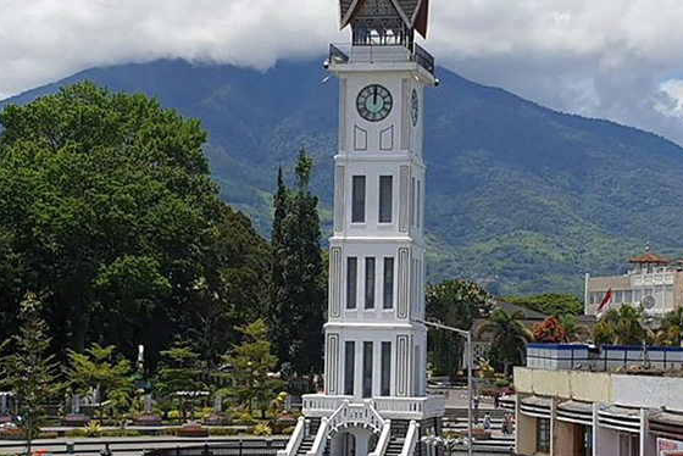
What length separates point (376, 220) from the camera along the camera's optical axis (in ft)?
217

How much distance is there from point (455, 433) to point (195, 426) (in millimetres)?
13608

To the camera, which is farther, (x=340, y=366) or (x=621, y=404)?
(x=340, y=366)

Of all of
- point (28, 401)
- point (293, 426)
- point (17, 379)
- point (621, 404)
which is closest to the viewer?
point (621, 404)

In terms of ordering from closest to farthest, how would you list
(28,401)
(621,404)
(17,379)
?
(621,404) → (28,401) → (17,379)

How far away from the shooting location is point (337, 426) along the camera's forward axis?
6350 centimetres

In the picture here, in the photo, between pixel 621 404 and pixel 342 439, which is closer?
pixel 621 404

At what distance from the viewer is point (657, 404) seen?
3615cm

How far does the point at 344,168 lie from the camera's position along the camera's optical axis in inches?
2605

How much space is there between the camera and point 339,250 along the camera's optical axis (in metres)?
66.2

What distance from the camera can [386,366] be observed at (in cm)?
6596

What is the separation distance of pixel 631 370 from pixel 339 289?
25.7 metres

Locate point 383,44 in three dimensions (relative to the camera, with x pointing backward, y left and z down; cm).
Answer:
(-6737, -180, -783)

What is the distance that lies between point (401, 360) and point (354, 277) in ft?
13.2

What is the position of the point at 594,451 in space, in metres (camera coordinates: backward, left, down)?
(-39.36, -6.31, 5.58)

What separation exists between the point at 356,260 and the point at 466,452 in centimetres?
952

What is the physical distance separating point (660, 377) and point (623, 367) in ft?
22.7

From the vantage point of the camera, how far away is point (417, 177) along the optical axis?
67.6 metres

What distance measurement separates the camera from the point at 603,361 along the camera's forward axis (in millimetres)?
43991

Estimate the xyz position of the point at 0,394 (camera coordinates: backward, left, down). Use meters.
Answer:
(-79.22, 17.04, 8.32)

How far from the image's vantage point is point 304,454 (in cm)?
6261

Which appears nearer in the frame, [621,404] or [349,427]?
[621,404]

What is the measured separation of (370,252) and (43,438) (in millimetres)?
19211
